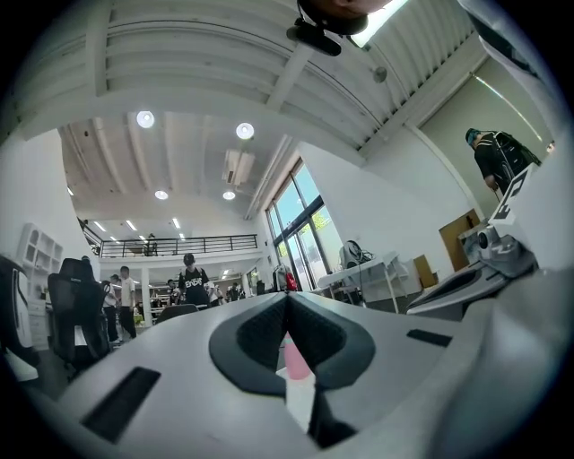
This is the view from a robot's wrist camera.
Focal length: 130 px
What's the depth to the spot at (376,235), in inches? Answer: Approximately 86.0 inches
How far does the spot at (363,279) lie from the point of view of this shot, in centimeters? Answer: Approximately 190.0 centimeters
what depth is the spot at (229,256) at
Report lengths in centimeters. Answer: Approximately 578.7 centimeters
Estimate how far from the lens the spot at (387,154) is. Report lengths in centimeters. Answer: Approximately 186.9 centimeters
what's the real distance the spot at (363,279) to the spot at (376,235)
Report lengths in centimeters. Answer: Approximately 84.1 centimeters
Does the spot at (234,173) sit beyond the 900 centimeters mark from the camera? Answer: No
